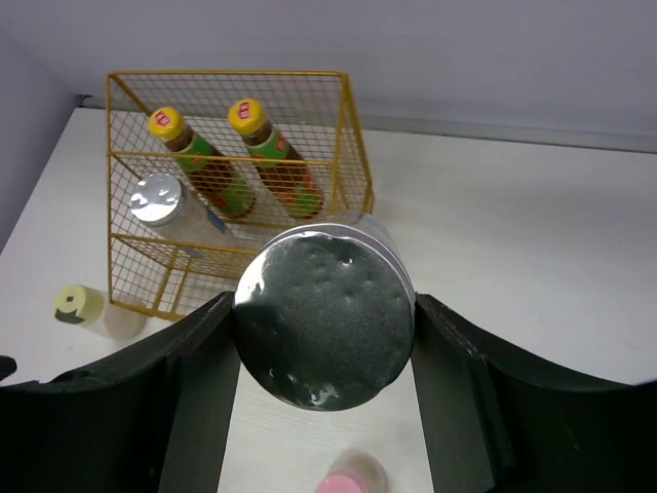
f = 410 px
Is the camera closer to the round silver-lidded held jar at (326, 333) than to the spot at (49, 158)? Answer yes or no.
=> Yes.
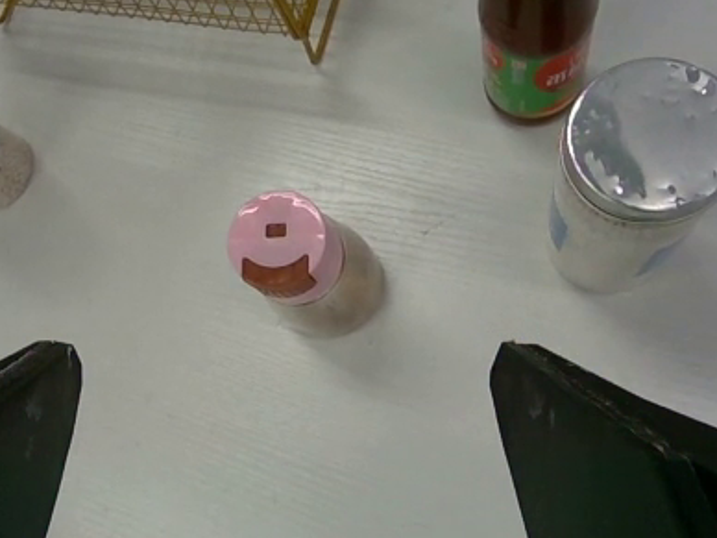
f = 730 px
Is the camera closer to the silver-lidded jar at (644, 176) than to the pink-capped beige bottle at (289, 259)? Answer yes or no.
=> Yes.
